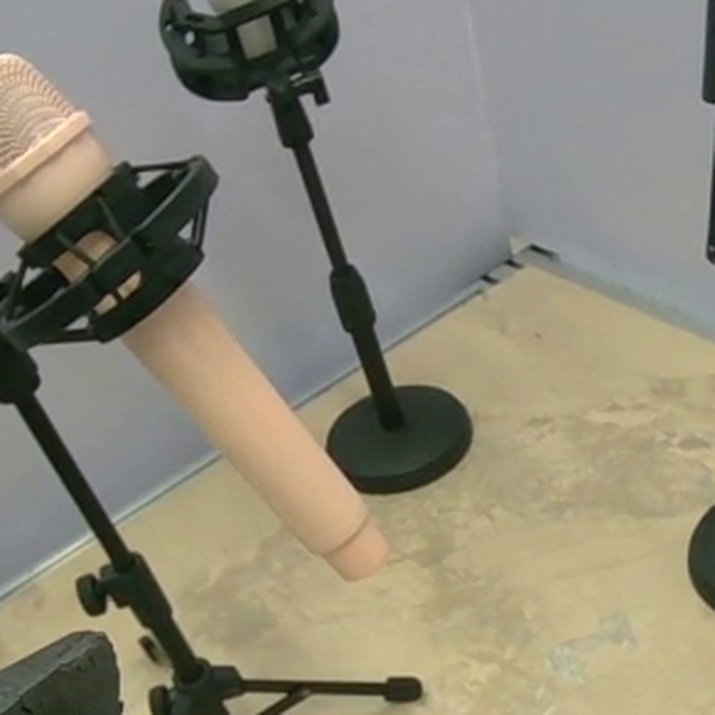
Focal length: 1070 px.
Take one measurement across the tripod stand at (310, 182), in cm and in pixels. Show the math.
Actual size ≈ 32.4 cm
Opposite edges: (244, 5), (424, 486)
Size in the image = √((424 − 244)² + (486 − 5)²) = 514 px
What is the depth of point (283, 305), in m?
0.89
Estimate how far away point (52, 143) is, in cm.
34.8
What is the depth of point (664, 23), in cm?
71.4
